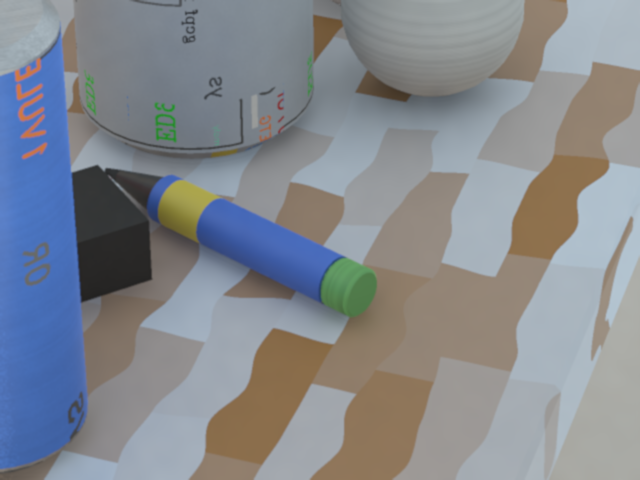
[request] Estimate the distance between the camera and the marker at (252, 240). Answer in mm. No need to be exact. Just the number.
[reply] 804
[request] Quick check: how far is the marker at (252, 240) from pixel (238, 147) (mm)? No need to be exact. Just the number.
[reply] 64
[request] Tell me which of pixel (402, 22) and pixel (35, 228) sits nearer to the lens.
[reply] pixel (35, 228)
